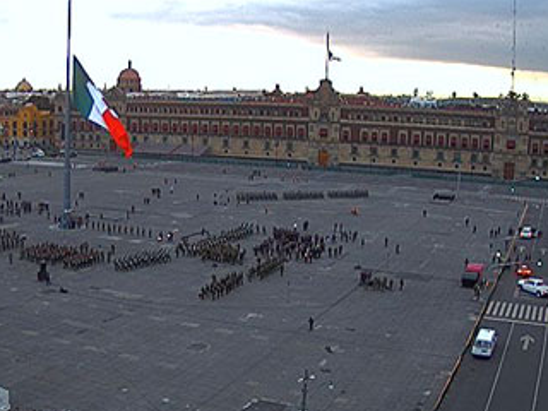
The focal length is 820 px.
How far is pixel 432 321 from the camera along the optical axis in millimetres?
46728

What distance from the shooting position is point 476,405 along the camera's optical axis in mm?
34559

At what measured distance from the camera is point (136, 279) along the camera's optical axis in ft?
174

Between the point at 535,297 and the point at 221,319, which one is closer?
the point at 221,319

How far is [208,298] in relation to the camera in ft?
161

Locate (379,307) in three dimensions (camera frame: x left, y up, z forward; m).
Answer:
(-6.09, -5.99, 49.08)

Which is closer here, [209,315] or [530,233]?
[209,315]

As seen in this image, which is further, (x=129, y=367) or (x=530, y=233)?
(x=530, y=233)

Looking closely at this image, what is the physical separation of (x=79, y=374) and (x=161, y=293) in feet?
48.0

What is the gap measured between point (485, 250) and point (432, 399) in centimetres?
3574

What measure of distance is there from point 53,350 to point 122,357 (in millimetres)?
3454

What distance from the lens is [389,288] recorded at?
53613 millimetres

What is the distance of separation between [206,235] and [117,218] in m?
12.1

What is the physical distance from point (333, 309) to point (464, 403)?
14380 mm

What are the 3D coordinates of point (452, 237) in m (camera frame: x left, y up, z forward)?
(-15.69, -2.82, 74.63)

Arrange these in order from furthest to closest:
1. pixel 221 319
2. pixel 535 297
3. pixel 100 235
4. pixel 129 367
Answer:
pixel 100 235
pixel 535 297
pixel 221 319
pixel 129 367

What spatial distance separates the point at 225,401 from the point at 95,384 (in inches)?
224

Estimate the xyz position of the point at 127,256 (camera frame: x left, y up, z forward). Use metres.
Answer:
(10.86, -3.76, 60.03)

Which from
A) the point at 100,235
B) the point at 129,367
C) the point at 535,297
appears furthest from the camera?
the point at 100,235

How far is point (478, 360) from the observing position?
1589 inches

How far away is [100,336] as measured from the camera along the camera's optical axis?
40713 mm

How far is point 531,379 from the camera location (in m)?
38.2

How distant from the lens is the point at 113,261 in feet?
192
